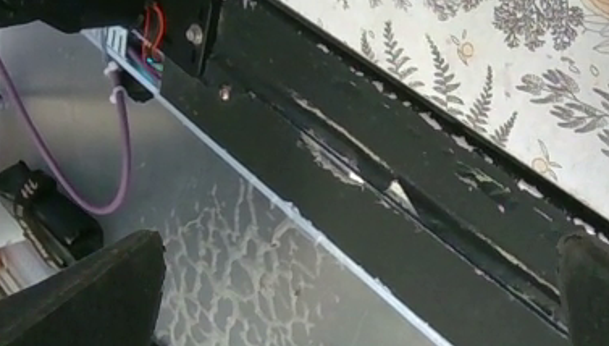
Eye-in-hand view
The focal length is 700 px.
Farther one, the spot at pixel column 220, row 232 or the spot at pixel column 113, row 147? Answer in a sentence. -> The spot at pixel column 113, row 147 is further away.
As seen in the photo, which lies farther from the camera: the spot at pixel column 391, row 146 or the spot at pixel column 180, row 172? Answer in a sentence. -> The spot at pixel column 180, row 172 is the more distant one.
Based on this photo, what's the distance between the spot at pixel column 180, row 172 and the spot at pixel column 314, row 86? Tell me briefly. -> Straight line: 0.19 m.
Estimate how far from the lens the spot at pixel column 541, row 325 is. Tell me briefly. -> Approximately 0.37 m.
